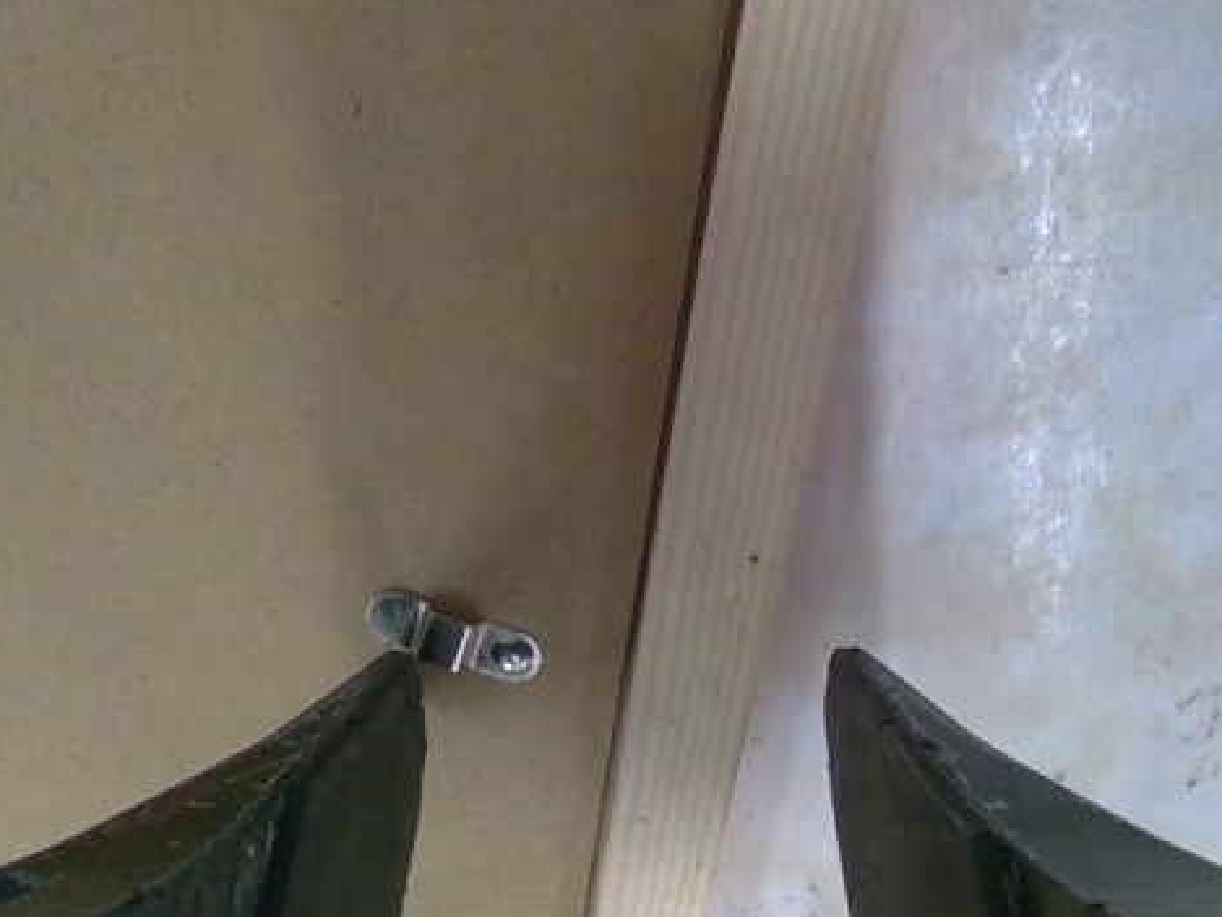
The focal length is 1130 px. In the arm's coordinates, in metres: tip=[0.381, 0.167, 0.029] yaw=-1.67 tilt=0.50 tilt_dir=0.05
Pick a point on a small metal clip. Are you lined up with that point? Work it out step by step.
Small metal clip: pixel (488, 649)
Where the gripper would land: (630, 641)
Offset right in the picture ≈ -0.020 m
Offset up in the picture ≈ -0.002 m
Picture right, in the arm's axes = (cos(yaw), sin(yaw)) = (cos(-1.67), sin(-1.67)) = (-0.099, -0.995)
Picture up, in the arm's axes = (-sin(yaw), cos(yaw)) = (0.995, -0.099)
Move = offset right * picture right + offset up * picture up = -0.020 * (-0.099, -0.995) + (-0.002) * (0.995, -0.099) = (0.000, 0.020) m
Target = tip + move = (0.381, 0.167) + (0.000, 0.020) = (0.381, 0.187) m
Distance to move = sqrt(0.000^2 + 0.020^2) = 0.02000 m
Lined up (within 0.02 m)? 0.02000 >= 0.02, so no
